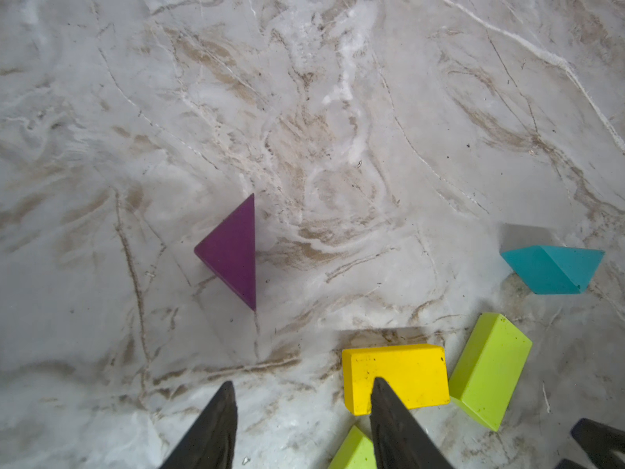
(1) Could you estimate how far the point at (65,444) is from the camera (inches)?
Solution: The point at (65,444) sits about 4.6 in away.
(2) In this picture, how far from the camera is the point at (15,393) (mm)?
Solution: Maybe 117 mm.
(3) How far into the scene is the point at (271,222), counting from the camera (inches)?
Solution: Roughly 6.6 in from the viewpoint.
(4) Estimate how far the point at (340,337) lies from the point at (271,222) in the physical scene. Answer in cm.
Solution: Close to 7.9 cm.
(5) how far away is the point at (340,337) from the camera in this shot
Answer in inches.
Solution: Roughly 6.3 in.
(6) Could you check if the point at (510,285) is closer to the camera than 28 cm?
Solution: Yes
